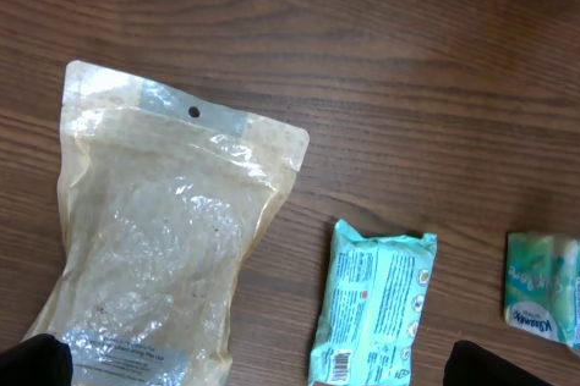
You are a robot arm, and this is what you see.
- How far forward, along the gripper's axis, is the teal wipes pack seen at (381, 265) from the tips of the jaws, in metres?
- Approx. 0.162 m.
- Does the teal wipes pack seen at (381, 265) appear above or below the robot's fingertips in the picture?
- Above.
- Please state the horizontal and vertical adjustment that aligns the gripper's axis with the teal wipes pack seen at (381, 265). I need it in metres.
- Right: 0.089 m and down: 0.078 m.
